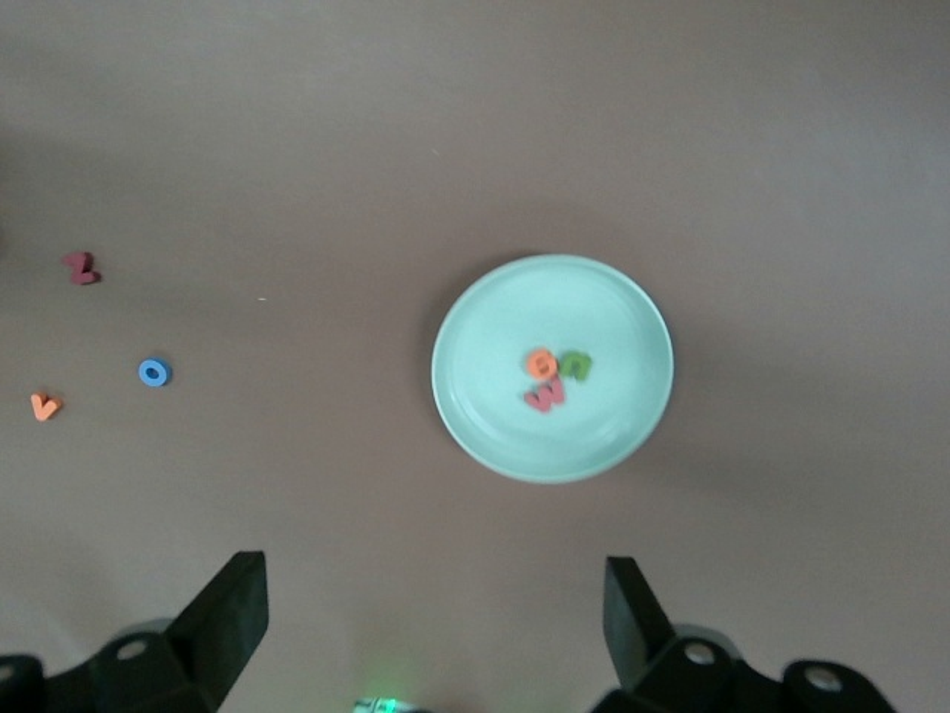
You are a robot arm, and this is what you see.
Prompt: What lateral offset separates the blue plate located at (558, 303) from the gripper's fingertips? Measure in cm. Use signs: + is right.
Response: 8.0

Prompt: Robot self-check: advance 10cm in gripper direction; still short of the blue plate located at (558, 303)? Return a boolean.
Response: True

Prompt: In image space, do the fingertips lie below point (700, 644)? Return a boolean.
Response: False

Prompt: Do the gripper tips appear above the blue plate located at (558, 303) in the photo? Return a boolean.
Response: False

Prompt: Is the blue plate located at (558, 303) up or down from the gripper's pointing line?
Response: up

